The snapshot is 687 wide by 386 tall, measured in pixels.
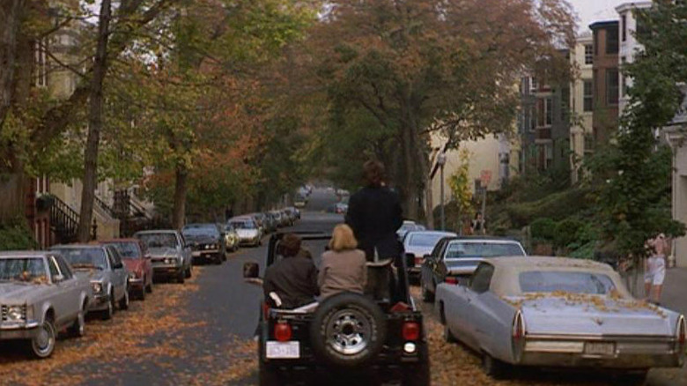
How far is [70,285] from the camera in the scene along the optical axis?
18.2 meters

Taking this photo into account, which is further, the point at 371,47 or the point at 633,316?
the point at 371,47

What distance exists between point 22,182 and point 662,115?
816 inches

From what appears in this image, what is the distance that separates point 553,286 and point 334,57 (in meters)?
33.1

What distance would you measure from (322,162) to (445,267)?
47732 mm

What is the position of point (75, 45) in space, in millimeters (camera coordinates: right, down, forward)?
(-8440, -4643, 36688)

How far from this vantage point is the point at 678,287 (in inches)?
1063

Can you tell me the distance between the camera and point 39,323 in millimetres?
15852

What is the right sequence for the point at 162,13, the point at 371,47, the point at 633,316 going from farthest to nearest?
the point at 371,47
the point at 162,13
the point at 633,316

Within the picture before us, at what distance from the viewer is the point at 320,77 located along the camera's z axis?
4738 cm

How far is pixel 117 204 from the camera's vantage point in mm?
64125

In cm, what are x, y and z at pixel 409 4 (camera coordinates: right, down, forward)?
(264, -748, 4634)

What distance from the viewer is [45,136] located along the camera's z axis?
101ft

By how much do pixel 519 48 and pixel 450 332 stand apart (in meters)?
31.5

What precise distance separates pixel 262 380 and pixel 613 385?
435 cm

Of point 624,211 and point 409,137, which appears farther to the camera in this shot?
point 409,137

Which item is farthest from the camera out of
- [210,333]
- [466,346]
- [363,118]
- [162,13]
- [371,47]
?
[363,118]

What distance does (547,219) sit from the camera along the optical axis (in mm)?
46781

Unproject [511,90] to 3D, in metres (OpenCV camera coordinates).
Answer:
(7.21, -4.41, 50.09)

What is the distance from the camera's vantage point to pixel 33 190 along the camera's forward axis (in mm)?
43625

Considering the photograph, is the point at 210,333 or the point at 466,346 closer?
the point at 466,346

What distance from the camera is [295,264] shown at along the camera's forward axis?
12.1m

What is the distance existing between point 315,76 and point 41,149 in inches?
716
